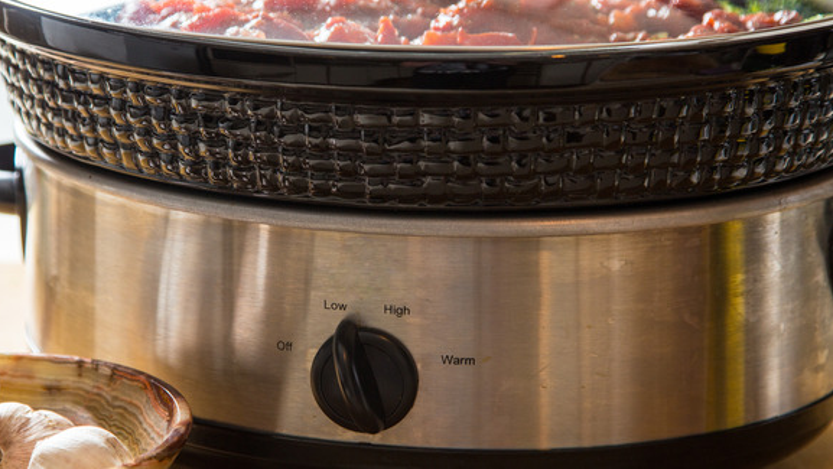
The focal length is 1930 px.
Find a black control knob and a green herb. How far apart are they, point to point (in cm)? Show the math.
Black control knob: pixel (364, 378), depth ≈ 58.9 cm
Green herb: pixel (781, 2), depth ≈ 64.3 cm
Gap across the image ≈ 18.4 cm
Depth gap = 64.3 - 58.9 = 5.4 cm
Straight-line distance = sqrt(gap across the image^2 + depth gap^2) = sqrt(18.4^2 + 5.4^2) = 19.2 cm
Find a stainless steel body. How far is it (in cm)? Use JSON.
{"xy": [454, 308], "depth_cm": 59.4}
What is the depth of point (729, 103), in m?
0.577
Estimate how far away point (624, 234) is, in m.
0.590
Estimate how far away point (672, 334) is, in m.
0.602
